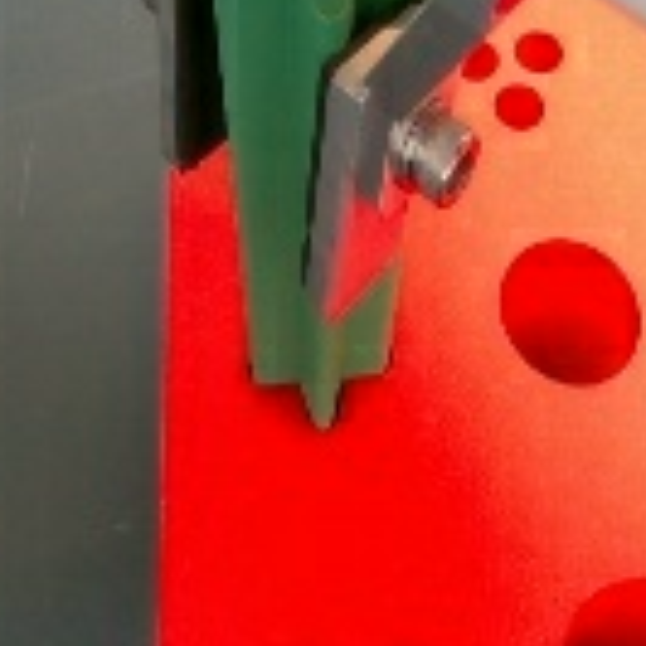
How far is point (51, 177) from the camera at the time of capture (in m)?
0.30

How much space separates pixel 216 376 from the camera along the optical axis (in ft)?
0.66

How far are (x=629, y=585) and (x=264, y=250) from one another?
10.1cm

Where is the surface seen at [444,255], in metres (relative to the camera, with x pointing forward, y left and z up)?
(0.218, -0.033, 0.014)

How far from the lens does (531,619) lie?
175 mm

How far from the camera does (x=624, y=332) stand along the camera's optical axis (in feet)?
0.71

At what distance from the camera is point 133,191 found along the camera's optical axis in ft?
0.96

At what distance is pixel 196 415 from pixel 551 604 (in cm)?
9.1

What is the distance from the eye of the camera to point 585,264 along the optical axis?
221mm

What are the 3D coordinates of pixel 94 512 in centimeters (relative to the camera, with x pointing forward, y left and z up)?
(23.7, 7.3, -4.6)

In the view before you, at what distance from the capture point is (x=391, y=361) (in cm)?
20.2

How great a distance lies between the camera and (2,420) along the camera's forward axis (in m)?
0.25

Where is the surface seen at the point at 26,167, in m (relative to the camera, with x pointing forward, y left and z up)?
(0.300, 0.121, 0.048)

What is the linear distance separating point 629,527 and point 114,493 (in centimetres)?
14.9

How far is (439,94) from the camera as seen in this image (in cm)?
10.8

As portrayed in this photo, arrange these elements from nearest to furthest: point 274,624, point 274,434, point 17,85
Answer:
point 274,624
point 274,434
point 17,85

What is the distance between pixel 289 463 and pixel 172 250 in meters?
0.06

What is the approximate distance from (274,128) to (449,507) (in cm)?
8.6

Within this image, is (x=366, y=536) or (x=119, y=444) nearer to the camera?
(x=366, y=536)

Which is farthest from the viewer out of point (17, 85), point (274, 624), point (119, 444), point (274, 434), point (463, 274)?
point (17, 85)

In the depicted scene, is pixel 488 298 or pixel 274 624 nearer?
pixel 274 624

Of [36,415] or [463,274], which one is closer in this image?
[463,274]

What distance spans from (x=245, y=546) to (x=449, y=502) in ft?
0.16
